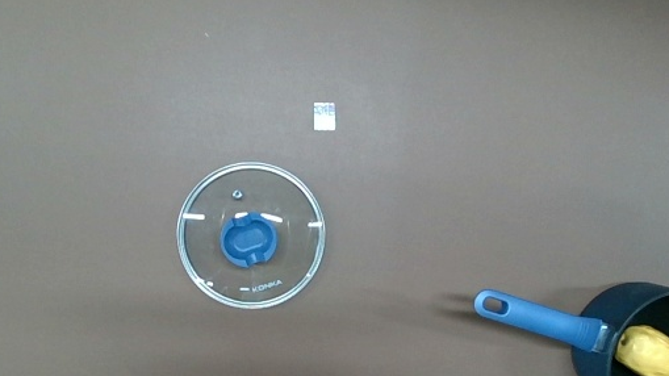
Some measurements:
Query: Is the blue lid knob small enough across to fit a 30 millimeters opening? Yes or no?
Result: No.
